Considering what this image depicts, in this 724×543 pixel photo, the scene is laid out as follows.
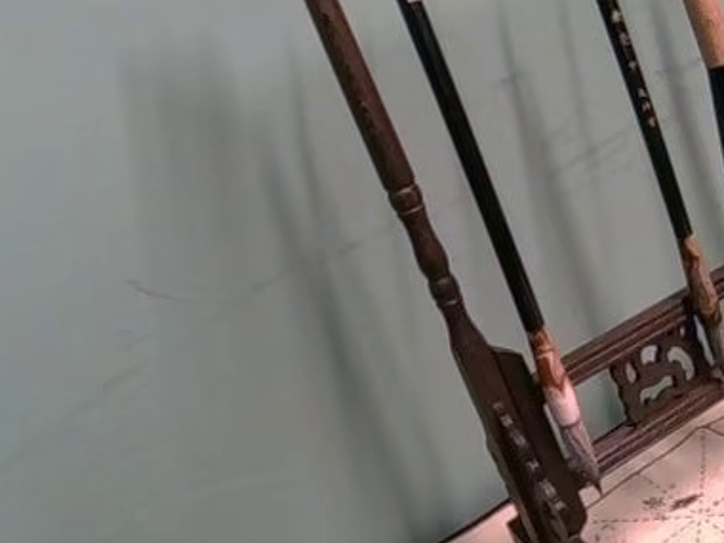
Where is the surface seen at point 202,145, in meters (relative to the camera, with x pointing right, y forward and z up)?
(-0.104, 0.501, 0.083)

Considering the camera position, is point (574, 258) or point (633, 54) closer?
point (633, 54)

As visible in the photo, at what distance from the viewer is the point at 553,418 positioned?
396 millimetres

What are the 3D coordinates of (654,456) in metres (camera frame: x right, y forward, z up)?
(0.210, 0.529, -0.133)

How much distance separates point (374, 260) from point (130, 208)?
167mm

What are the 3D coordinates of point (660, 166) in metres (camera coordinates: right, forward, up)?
(0.172, 0.418, 0.060)

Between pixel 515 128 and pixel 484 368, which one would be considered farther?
pixel 515 128

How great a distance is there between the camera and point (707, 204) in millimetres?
603

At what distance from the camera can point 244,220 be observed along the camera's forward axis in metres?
0.515

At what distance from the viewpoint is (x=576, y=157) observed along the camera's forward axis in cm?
55.9

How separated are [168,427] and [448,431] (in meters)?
0.205

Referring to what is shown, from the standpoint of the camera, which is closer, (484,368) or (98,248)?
(484,368)

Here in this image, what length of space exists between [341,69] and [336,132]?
0.565 ft

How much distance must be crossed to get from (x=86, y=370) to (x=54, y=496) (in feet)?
0.282

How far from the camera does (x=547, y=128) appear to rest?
54.9 centimetres

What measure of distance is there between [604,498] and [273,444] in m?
0.235

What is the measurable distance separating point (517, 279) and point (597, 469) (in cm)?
11.3

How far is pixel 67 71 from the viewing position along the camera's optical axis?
0.475 metres

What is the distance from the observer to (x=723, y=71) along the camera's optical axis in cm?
39.7

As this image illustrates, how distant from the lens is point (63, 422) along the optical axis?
1.668ft

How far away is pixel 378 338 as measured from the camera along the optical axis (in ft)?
1.813
